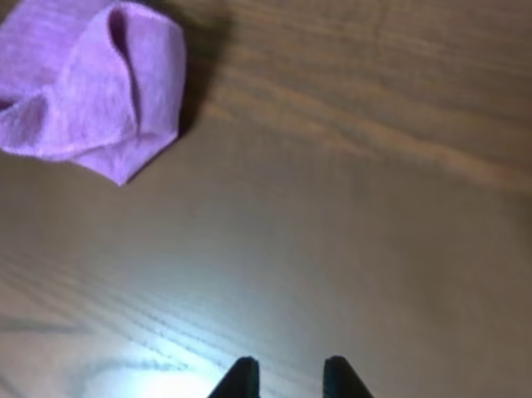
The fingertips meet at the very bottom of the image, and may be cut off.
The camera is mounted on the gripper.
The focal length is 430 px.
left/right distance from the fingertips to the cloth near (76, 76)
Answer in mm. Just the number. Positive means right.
-138
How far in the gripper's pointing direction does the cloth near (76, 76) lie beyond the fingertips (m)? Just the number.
0.215
